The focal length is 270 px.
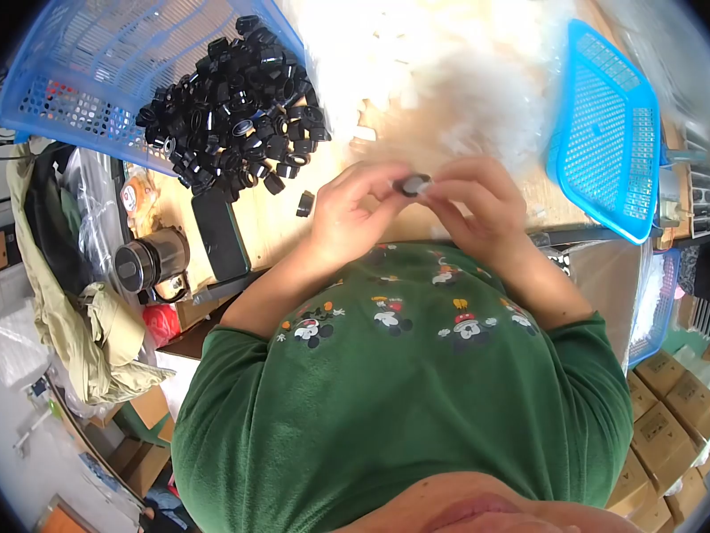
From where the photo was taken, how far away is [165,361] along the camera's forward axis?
0.755 m

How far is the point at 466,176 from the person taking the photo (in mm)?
199

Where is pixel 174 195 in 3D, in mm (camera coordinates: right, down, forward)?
(-335, -135, 414)

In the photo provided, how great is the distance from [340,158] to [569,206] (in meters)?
0.398

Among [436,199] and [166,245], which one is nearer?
[436,199]

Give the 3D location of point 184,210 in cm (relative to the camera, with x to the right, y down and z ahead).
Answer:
(-31.1, -10.5, 42.0)

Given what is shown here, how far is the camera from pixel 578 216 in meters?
0.361

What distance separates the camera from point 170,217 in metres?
0.430

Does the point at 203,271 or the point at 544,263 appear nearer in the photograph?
the point at 544,263

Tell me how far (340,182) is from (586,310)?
32.9 centimetres

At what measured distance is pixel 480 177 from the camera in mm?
190

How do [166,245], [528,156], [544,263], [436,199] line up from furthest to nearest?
[166,245] > [528,156] > [544,263] > [436,199]

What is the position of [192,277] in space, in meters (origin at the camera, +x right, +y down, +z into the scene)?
(-0.315, 0.018, 0.460)

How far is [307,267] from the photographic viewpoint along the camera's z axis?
0.285 metres

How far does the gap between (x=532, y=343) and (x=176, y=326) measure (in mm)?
677

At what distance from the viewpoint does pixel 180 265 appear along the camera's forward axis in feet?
1.432

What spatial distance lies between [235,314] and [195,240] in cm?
21.8

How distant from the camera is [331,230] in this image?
250 millimetres

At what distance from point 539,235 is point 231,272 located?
1.680 ft

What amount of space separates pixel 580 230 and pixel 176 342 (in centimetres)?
90.9

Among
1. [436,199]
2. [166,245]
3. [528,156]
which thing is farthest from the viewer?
[166,245]

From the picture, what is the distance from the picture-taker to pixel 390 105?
0.350m
